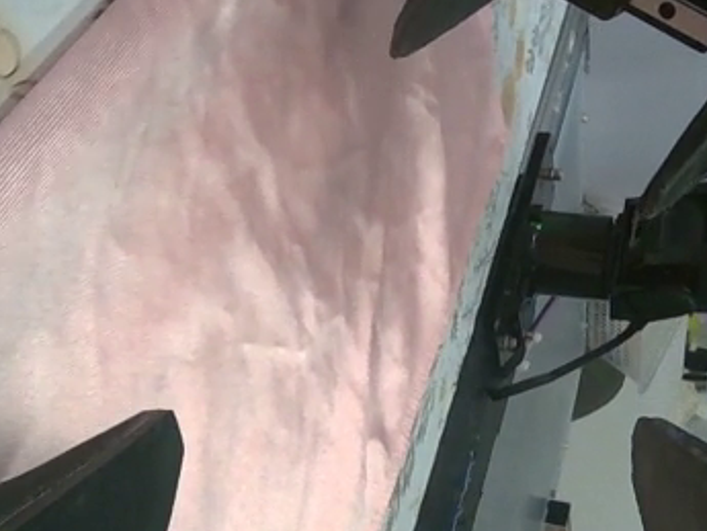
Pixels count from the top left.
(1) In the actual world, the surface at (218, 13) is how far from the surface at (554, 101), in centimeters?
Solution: ~51.0 cm
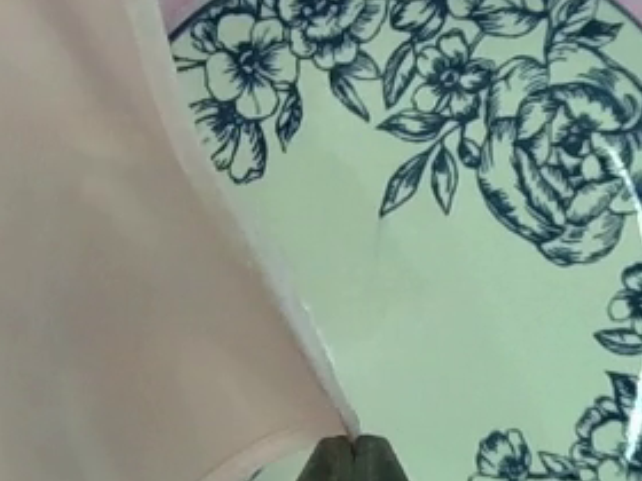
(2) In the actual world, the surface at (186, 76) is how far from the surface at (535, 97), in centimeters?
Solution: ~10.7 cm
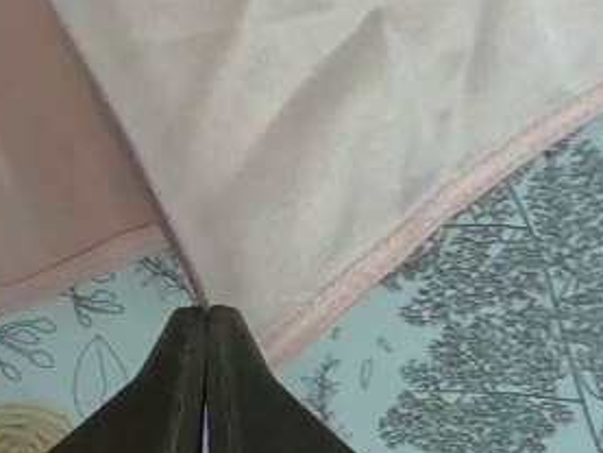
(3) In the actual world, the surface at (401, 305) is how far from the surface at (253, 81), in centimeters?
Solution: ~7.8 cm
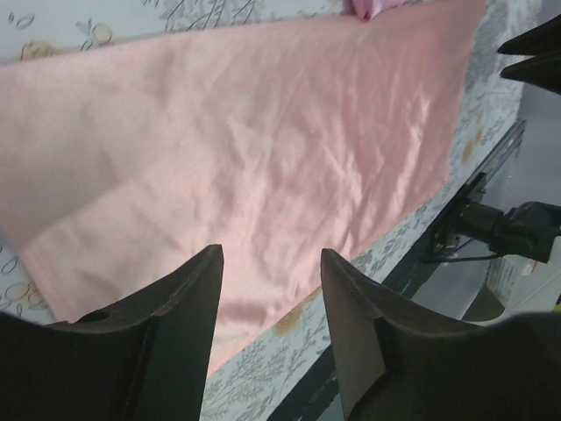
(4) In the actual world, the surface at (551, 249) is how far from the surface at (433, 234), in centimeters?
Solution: ~15.9 cm
